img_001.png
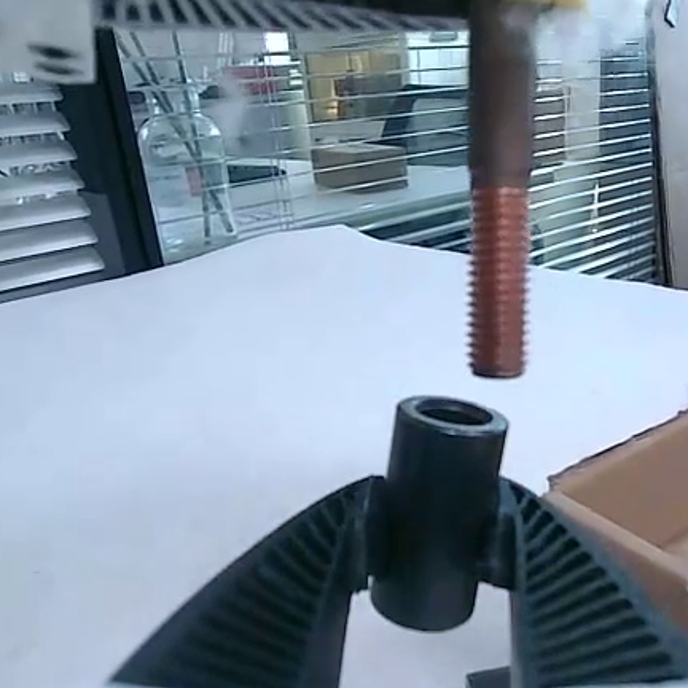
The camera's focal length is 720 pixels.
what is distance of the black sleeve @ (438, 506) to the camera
~112mm
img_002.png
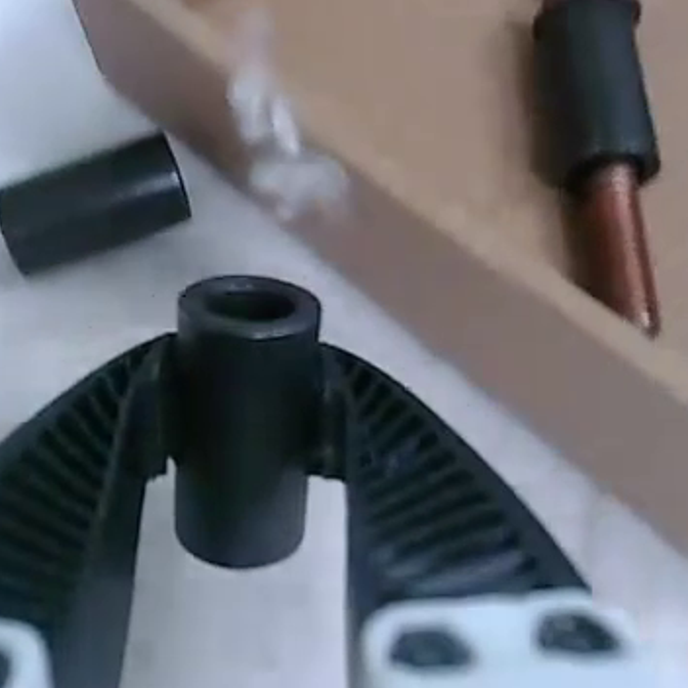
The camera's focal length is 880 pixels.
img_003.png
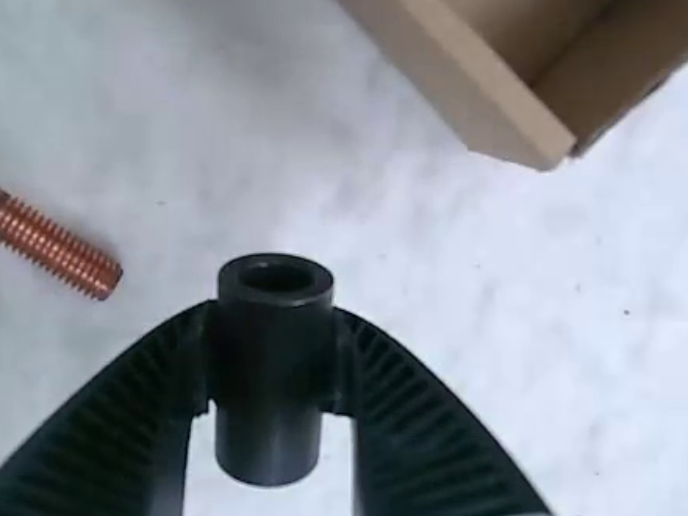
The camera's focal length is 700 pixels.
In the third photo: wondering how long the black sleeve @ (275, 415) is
~40mm
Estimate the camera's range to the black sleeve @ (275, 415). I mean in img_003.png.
~115mm
